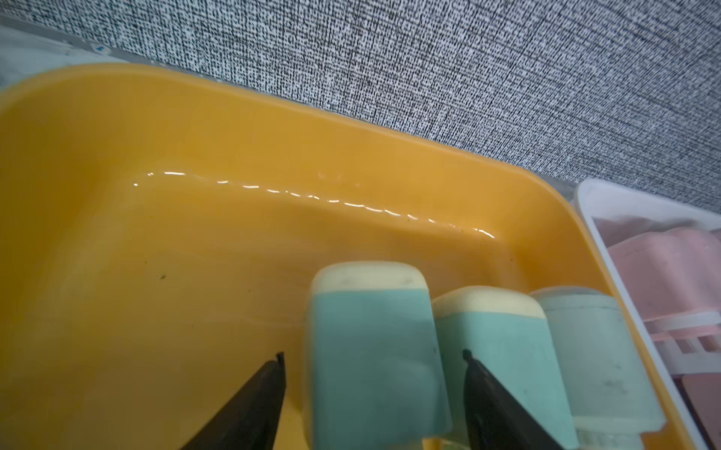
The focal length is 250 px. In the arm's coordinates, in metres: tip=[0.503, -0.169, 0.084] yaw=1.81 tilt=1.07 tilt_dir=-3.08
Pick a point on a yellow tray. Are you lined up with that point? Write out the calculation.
Yellow tray: at (186, 191)
Spot straight below the gripper: (368, 371)
Offset right in the image ~ -0.115 m
Offset up in the image ~ 0.111 m
Image right, in the arm's axes = (cos(yaw), sin(yaw)) = (cos(1.81), sin(1.81)) = (-0.237, 0.972)
Image up, in the arm's axes = (-sin(yaw), cos(yaw)) = (-0.972, -0.237)
Move = offset right * image right + offset up * image up = -0.115 * (-0.237, 0.972) + 0.111 * (-0.972, -0.237) = (-0.081, -0.138) m
Target = tip + move = (0.503, -0.169) + (-0.081, -0.138) = (0.422, -0.307) m
Distance to move = sqrt((-0.081)**2 + (-0.138)**2) = 0.160 m
Lined up (within 0.02 m)? 0.160 >= 0.02, so no
